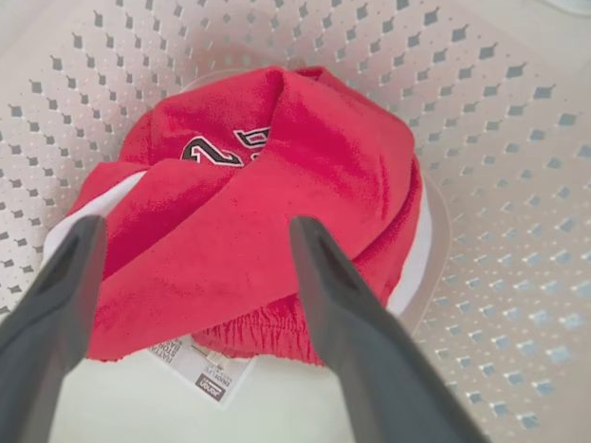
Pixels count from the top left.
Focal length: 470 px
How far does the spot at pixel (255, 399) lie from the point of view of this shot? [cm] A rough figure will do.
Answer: 29 cm
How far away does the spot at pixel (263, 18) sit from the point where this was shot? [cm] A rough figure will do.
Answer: 23 cm
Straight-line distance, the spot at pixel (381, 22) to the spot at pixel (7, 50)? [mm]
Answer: 157 mm
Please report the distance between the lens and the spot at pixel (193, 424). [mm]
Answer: 278 mm
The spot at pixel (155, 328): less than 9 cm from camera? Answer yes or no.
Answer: no
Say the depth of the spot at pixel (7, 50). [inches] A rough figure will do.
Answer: 6 in
